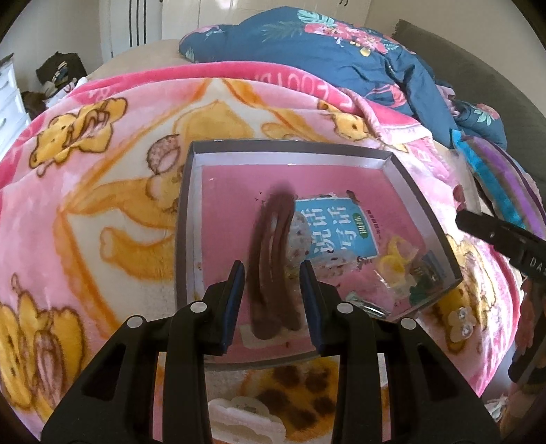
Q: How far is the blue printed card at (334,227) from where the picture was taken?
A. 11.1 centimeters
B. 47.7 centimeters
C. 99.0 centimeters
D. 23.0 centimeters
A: D
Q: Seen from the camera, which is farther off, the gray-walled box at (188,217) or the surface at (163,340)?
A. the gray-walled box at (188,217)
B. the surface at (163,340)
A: A
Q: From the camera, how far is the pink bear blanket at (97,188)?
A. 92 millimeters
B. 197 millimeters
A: B
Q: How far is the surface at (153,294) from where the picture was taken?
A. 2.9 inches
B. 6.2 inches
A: B
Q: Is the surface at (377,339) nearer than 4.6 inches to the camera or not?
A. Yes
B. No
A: A
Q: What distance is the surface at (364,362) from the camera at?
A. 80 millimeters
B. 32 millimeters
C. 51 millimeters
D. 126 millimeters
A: C
